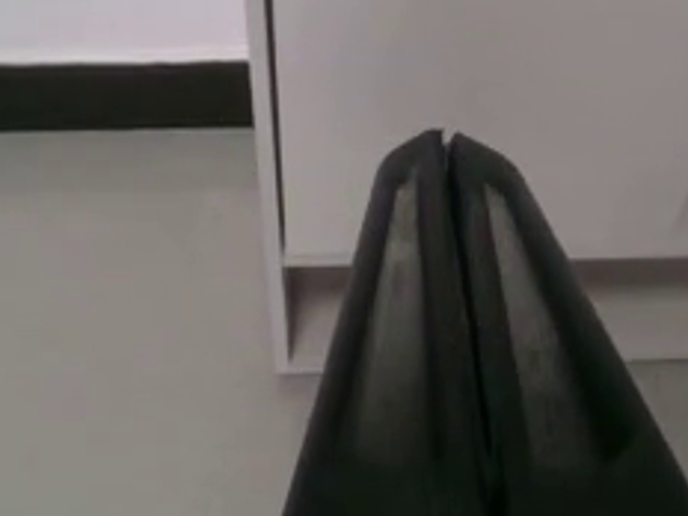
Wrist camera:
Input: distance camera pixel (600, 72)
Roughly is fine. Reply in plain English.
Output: The z-distance from the camera to pixel (600, 72) is 54cm.
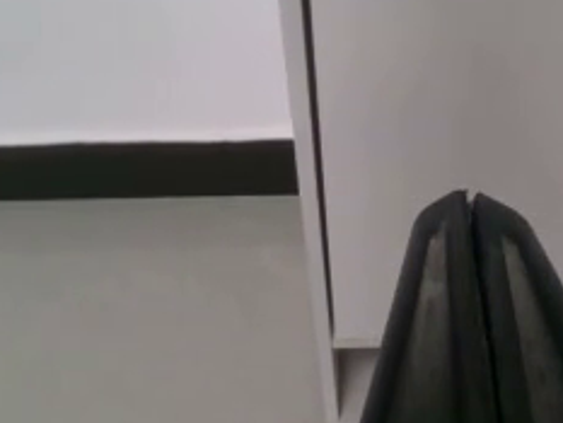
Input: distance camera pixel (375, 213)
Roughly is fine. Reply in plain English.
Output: The z-distance from the camera to pixel (375, 213) is 47cm.
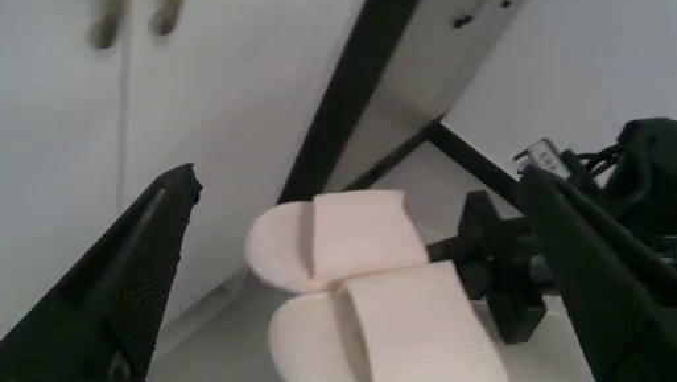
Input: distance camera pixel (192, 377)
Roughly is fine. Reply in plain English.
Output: The z-distance from the camera to pixel (192, 377) is 80cm.
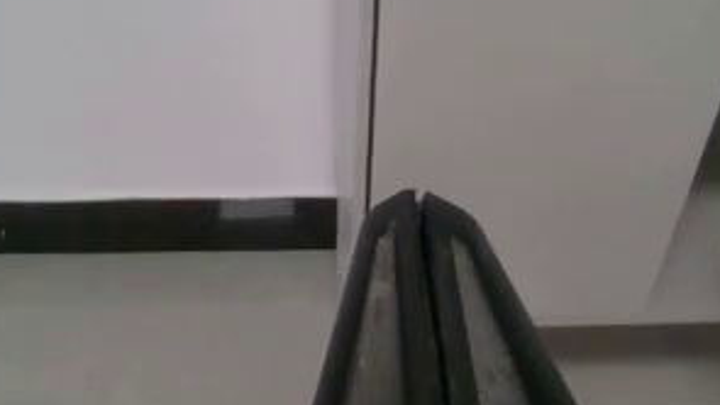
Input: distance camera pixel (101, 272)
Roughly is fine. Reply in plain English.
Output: The z-distance from the camera to pixel (101, 272) is 96cm.
